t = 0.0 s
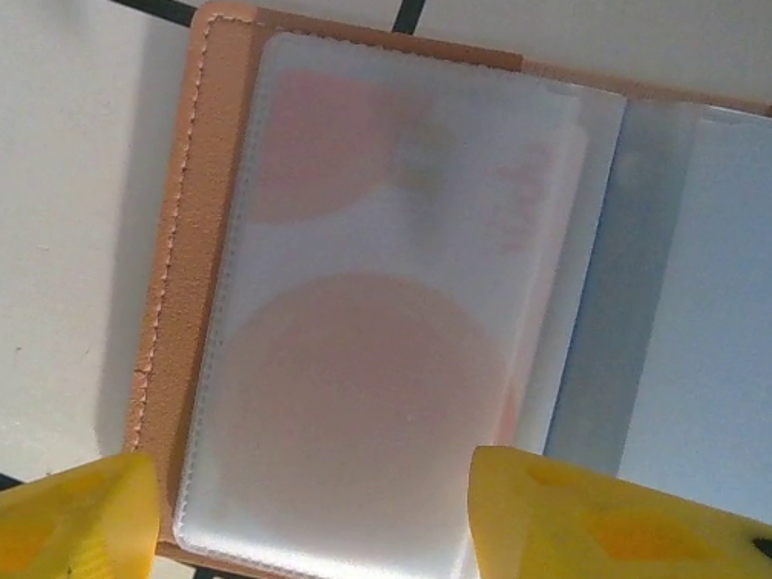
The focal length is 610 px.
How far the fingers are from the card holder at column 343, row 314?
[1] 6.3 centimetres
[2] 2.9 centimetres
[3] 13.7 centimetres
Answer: [2] 2.9 centimetres
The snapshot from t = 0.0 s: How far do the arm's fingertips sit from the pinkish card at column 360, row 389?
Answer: 2.1 centimetres
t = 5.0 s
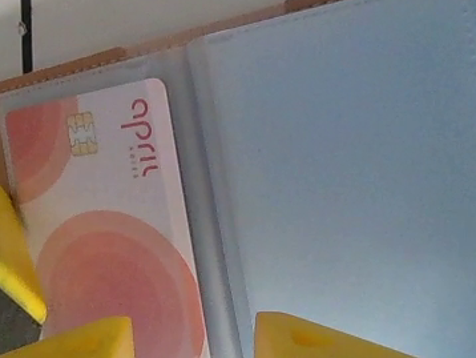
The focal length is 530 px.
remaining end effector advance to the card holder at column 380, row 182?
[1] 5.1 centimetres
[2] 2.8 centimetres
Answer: [2] 2.8 centimetres
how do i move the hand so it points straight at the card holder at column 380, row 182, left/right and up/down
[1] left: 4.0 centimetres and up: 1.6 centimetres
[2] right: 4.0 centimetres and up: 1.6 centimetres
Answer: [2] right: 4.0 centimetres and up: 1.6 centimetres
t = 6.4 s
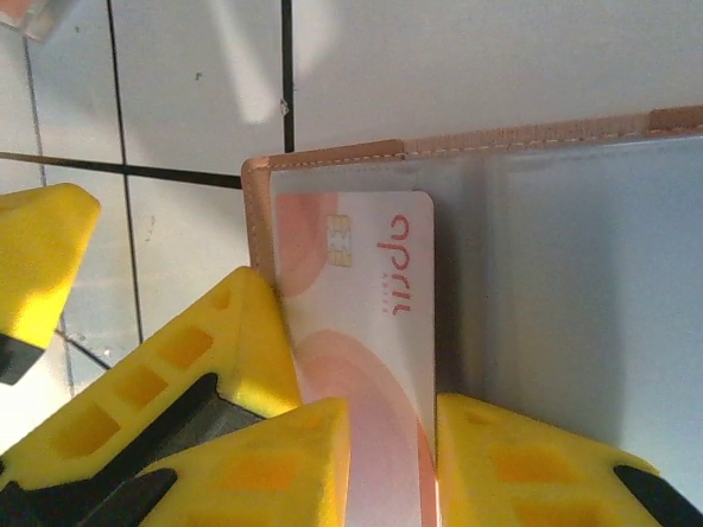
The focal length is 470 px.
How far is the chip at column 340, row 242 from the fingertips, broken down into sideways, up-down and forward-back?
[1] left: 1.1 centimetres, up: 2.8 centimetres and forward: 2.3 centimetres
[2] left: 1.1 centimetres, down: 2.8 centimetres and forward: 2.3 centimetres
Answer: [1] left: 1.1 centimetres, up: 2.8 centimetres and forward: 2.3 centimetres
